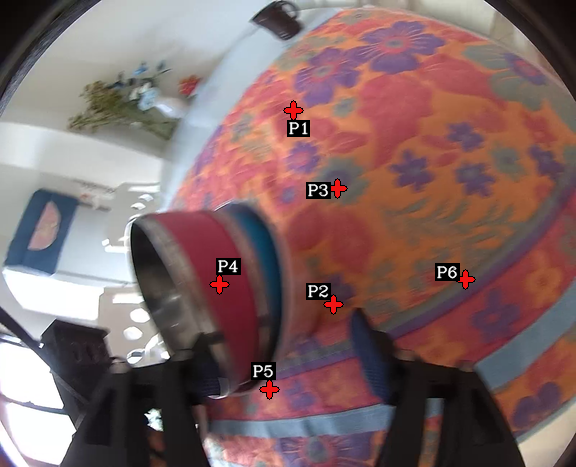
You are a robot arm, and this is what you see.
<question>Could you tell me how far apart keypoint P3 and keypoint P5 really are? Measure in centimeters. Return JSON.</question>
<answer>{"estimate_cm": 18.0}</answer>
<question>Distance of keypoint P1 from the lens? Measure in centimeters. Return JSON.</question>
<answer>{"estimate_cm": 21.2}</answer>
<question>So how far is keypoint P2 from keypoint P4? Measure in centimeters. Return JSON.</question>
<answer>{"estimate_cm": 8.4}</answer>
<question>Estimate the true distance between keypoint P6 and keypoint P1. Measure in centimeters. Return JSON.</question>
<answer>{"estimate_cm": 23.1}</answer>
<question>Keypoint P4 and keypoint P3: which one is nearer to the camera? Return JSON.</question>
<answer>{"estimate": "keypoint P4"}</answer>
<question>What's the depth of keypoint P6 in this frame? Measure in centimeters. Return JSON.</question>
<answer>{"estimate_cm": 9.1}</answer>
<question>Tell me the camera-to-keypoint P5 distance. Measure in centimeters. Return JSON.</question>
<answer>{"estimate_cm": 17.2}</answer>
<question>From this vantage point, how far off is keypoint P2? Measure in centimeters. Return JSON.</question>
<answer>{"estimate_cm": 14.7}</answer>
